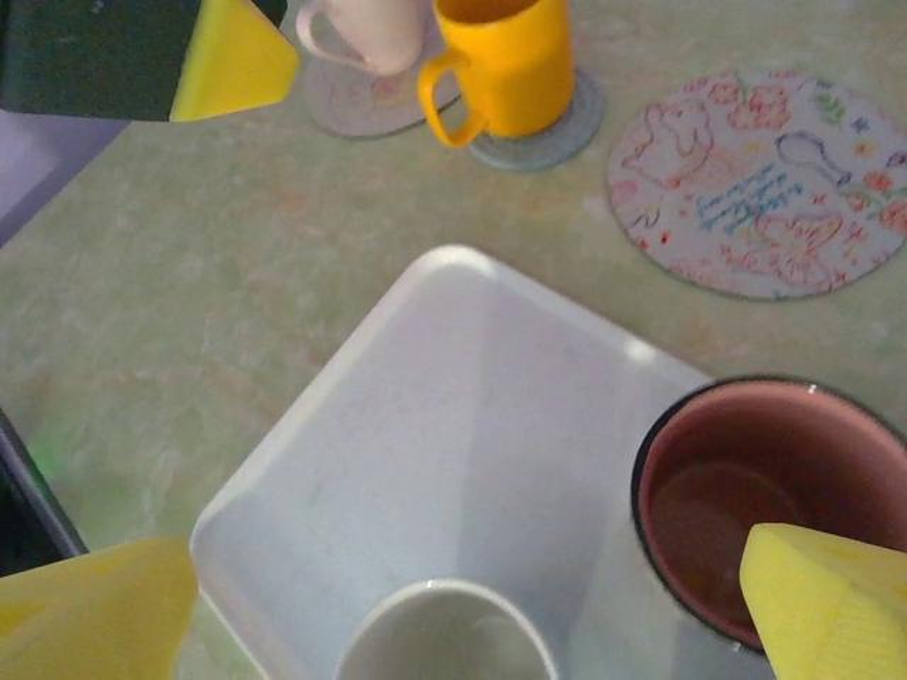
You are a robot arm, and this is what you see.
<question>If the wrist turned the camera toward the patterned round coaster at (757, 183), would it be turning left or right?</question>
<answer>Right</answer>
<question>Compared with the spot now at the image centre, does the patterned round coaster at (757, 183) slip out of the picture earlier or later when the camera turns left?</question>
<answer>Earlier</answer>
